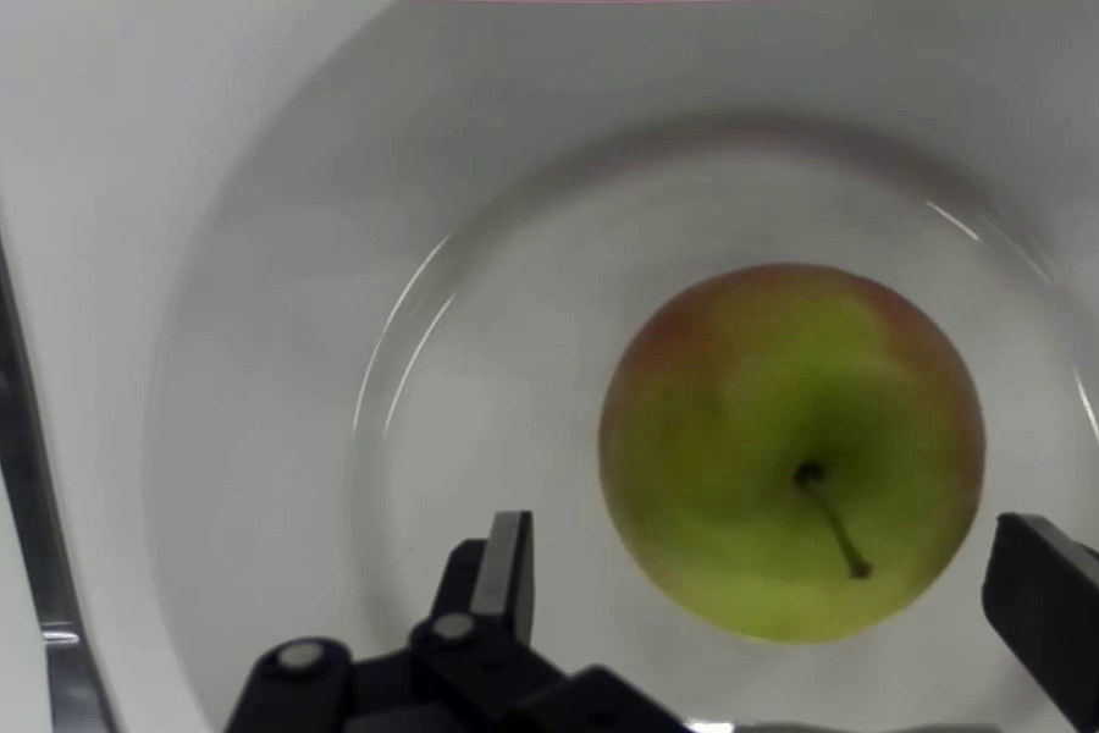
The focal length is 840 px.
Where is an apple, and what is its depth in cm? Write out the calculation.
Position in the image: (794, 441)
Endpoints: (598, 454), (983, 454)
Apparent span = 983 - 598 = 385 px
Actual span: about 6.4 cm
Depth = focal length * actual span / apparent span = 840 * 6.4 / 385 = 14.0 cm
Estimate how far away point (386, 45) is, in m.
0.164
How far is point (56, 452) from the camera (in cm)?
20.2
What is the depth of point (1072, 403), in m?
0.191
